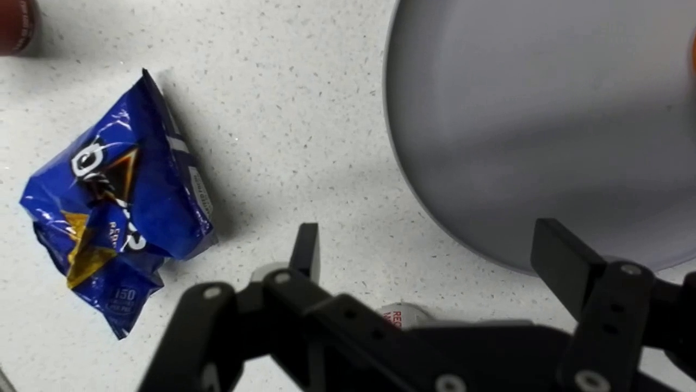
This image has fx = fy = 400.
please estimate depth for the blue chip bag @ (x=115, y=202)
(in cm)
25.3 cm
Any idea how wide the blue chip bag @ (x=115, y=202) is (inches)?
4.9 in
